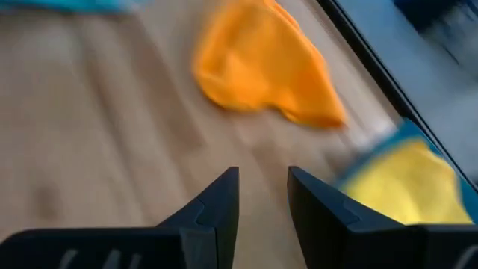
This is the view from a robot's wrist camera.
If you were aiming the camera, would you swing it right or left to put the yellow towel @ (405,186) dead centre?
Right.
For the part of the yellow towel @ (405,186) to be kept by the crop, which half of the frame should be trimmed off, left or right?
Left.
